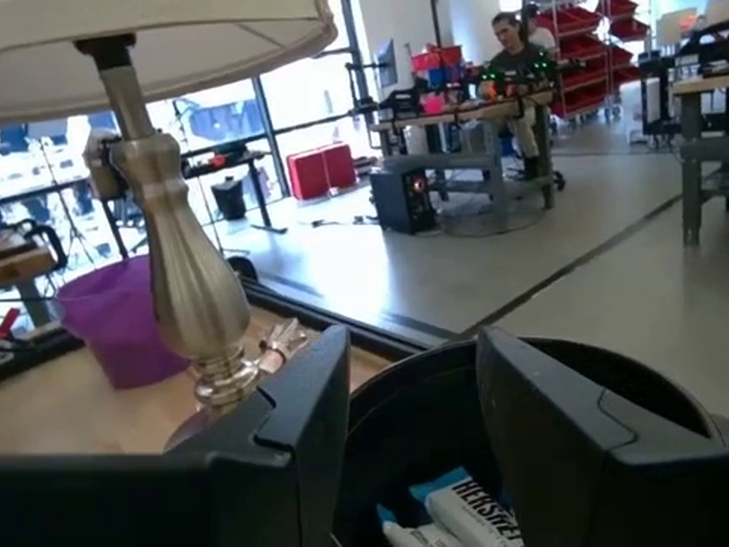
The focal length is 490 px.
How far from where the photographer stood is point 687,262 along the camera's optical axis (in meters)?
2.398

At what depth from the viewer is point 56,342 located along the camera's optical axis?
0.698m

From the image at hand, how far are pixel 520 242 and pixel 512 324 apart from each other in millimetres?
1064

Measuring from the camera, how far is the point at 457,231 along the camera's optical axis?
11.945ft

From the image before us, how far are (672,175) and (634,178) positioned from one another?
0.273 meters

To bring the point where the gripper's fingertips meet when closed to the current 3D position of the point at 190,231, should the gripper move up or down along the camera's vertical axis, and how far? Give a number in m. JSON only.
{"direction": "up", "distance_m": 0.044}

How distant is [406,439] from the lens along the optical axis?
255mm

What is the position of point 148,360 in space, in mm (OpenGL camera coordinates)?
(-234, -94, -542)

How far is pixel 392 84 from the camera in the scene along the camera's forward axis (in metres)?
4.919

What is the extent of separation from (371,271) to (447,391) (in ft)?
9.970

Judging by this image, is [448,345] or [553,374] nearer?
[553,374]

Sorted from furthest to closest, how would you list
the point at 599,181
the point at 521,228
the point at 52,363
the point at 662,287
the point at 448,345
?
the point at 599,181
the point at 521,228
the point at 662,287
the point at 52,363
the point at 448,345

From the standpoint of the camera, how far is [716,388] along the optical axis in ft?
5.082

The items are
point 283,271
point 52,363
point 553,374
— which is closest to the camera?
point 553,374

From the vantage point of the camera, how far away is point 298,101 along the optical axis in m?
4.786

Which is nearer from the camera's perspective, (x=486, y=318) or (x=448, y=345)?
(x=448, y=345)

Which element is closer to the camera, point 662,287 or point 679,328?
point 679,328

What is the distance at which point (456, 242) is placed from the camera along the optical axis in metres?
3.439

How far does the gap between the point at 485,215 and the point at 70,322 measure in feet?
11.878

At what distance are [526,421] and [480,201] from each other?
431.5 cm

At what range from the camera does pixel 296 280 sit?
11.305 feet

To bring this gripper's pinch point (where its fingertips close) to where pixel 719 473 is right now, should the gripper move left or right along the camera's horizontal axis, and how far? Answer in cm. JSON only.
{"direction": "right", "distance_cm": 1.6}

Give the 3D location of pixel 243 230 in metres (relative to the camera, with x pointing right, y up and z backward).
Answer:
(-1.218, 0.440, -5.042)

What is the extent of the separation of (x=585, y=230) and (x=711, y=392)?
1734 millimetres

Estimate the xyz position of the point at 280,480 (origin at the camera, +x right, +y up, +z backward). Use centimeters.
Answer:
(-0.9, -2.3, -5.5)

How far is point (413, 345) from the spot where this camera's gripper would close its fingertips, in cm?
38.9

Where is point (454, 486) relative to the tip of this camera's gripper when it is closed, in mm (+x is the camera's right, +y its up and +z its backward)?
(32, -90, -140)
